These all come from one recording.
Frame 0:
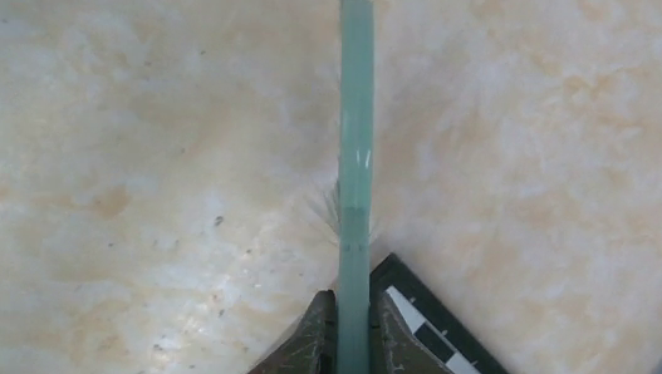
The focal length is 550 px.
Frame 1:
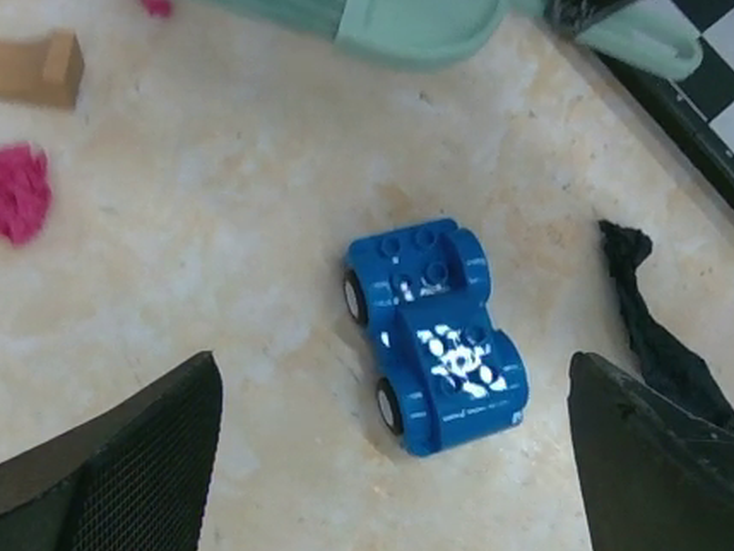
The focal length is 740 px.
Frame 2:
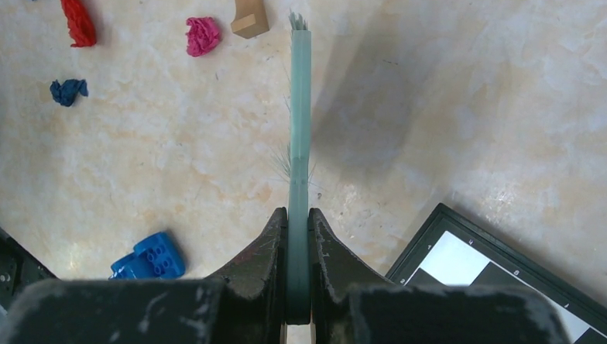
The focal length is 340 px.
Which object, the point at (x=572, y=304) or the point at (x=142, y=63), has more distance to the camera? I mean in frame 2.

The point at (x=142, y=63)

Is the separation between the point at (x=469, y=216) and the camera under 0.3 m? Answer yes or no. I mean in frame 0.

No

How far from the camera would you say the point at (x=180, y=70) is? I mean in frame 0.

Approx. 0.304 m

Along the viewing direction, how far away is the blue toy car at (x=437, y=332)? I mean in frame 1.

Approx. 0.295 m

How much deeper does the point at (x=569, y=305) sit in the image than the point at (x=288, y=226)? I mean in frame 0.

Approx. 0.071 m

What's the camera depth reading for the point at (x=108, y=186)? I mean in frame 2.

Approx. 0.417 m

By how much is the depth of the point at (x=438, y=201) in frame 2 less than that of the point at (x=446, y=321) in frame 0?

0.086 m

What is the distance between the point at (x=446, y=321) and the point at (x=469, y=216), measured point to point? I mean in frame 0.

Approx. 0.073 m

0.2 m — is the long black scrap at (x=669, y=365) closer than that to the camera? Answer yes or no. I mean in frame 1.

No

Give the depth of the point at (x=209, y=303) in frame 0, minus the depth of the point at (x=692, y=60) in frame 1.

0.043 m

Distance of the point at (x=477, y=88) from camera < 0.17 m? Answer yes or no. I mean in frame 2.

No

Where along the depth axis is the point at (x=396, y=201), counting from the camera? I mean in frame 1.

Approx. 0.346 m

